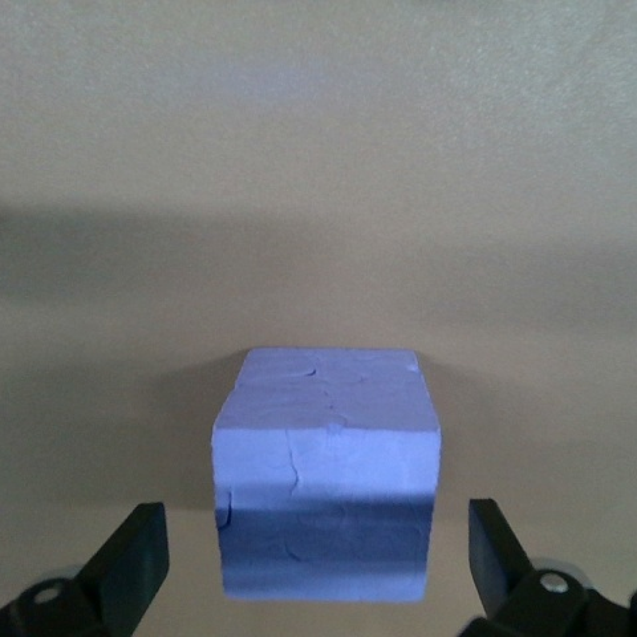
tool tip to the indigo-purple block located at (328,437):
0.05 m
